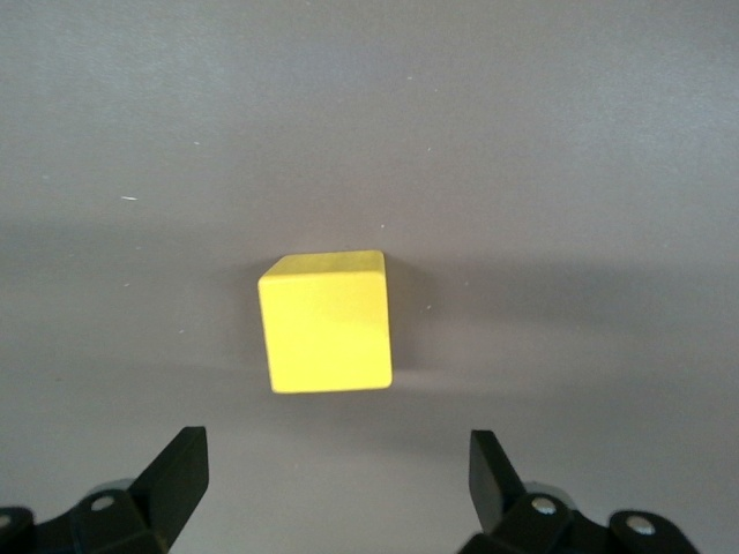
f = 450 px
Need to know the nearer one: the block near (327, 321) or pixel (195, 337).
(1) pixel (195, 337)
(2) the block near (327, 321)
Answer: 2
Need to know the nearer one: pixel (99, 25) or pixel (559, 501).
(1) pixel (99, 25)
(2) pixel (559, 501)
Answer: 2
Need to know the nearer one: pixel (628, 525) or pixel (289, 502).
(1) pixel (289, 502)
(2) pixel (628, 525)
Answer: 2
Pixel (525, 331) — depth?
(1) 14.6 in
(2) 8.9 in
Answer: 2
